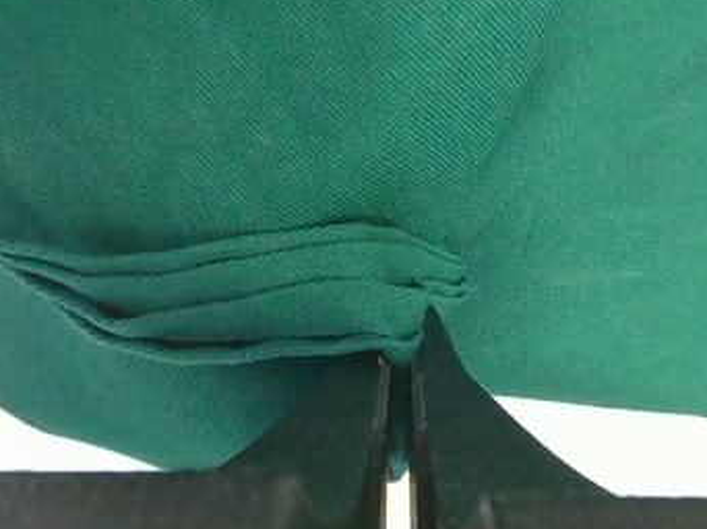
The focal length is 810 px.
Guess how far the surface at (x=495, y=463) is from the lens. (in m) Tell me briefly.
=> From the viewpoint of this photo, the surface at (x=495, y=463) is 0.084 m away.
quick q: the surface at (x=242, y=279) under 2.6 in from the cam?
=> no
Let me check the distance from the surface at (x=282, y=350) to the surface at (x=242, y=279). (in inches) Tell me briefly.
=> The distance from the surface at (x=282, y=350) to the surface at (x=242, y=279) is 0.5 in.
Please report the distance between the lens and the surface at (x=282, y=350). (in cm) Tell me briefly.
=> Measured from the camera, the surface at (x=282, y=350) is 12.3 cm away.
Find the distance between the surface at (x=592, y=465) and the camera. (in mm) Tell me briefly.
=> The surface at (x=592, y=465) sits 264 mm from the camera.
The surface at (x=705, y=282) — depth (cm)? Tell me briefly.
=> Looking through the camera, the surface at (x=705, y=282) is about 20.3 cm away.
